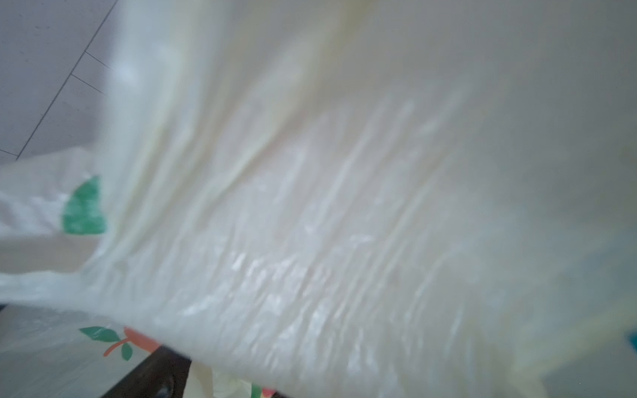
Operator: For this photo, is point (76,98) or point (152,366) closer to the camera?
Robot: point (152,366)
Operator: For this photo, is point (447,345) or point (484,380) closer to the camera?
Robot: point (484,380)
Operator: For this photo, is point (58,86) or point (461,391) closer to the camera?
Robot: point (461,391)
